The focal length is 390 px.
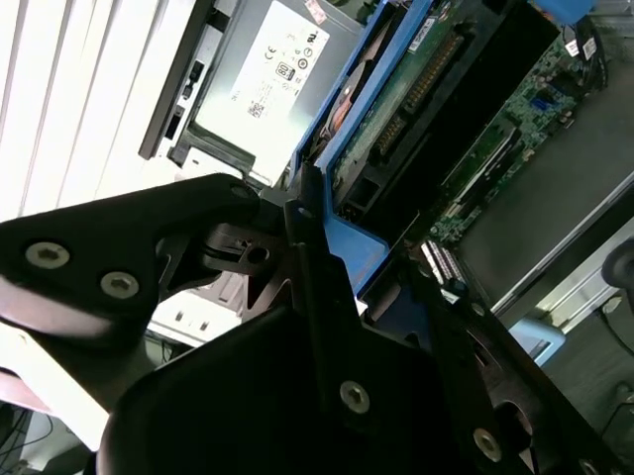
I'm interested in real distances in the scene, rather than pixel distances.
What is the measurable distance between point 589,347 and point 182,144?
2.127 m

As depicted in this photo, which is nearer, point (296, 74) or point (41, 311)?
point (41, 311)

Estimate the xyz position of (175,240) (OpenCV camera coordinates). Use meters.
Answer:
(-0.033, 0.001, 0.091)

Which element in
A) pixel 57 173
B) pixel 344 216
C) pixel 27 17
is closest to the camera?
pixel 344 216

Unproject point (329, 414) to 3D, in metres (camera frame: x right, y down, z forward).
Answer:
(0.002, 0.028, 0.061)

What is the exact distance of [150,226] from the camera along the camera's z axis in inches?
3.26

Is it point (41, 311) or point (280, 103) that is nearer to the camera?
point (41, 311)

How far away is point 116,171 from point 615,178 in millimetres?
510

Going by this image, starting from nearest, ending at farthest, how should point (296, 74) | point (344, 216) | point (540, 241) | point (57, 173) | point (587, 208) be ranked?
point (344, 216)
point (296, 74)
point (587, 208)
point (540, 241)
point (57, 173)

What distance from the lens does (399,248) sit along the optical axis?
13.9 cm

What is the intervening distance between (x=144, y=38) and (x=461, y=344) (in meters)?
0.437

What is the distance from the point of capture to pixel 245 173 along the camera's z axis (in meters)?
0.299

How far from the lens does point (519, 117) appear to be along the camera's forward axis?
0.424 meters

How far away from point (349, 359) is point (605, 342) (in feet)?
7.299

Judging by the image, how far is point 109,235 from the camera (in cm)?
7.6

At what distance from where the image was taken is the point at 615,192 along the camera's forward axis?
307mm

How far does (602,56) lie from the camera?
345mm

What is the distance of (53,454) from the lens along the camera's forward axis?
6.296 ft

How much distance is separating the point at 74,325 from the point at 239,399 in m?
0.030

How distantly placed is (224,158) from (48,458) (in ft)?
7.856

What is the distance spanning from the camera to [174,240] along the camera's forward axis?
0.300ft

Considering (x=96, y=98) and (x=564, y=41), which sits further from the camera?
(x=96, y=98)

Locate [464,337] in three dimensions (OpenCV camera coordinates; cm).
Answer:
(3.6, 2.5, 9.5)
